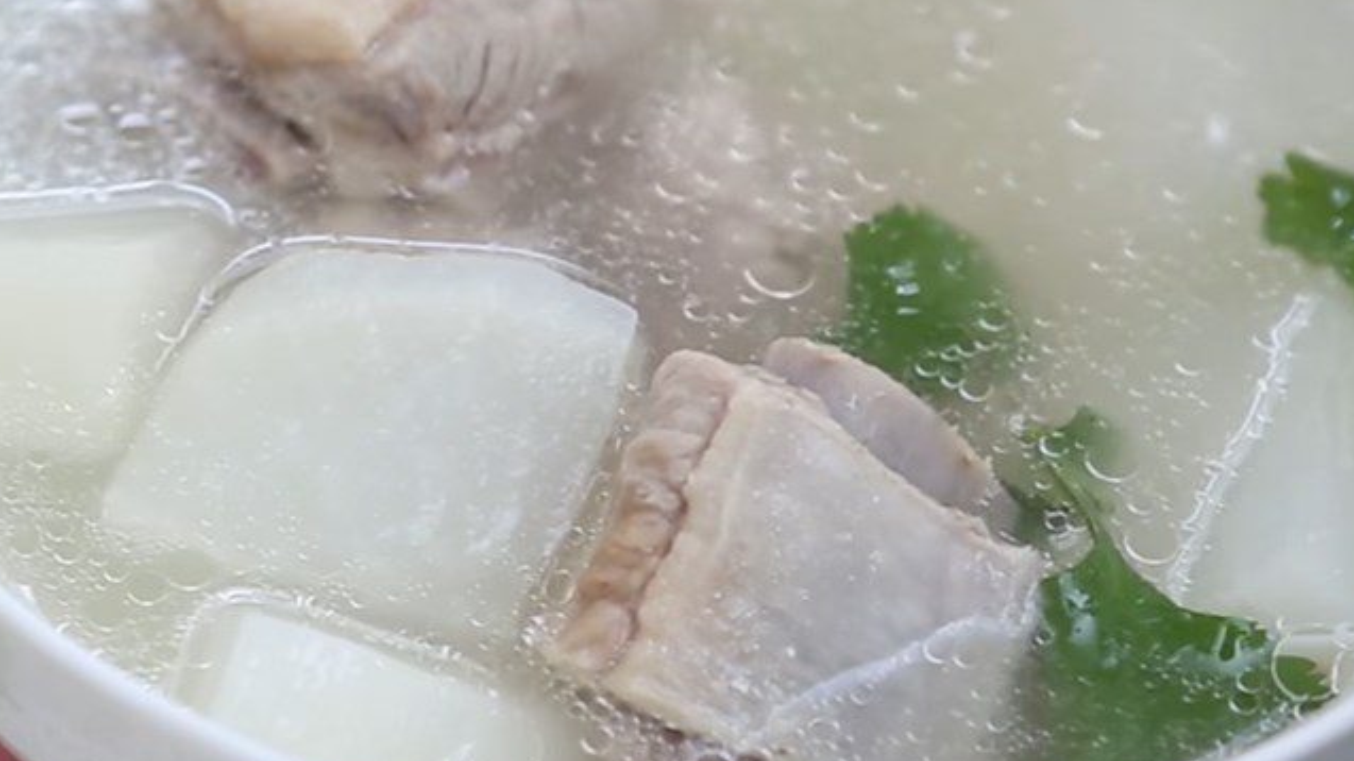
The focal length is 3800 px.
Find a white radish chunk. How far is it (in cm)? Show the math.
Location: (385, 432)
Edges: (113, 479), (623, 385)
Size in pixels = sqrt((623 - 113)**2 + (479 - 385)**2) = 519 px
Actual size ~ 4.6 cm
Distance = focal length * actual size / size in pixels = 3800 * 4.6 / 519 = 33.7 cm
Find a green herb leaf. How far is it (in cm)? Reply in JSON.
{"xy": [1134, 649], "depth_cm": 32.7}
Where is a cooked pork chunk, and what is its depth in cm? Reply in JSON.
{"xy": [394, 7], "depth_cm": 36.4}
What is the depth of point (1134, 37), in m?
0.392
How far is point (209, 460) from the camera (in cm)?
33.7
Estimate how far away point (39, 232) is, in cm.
36.0
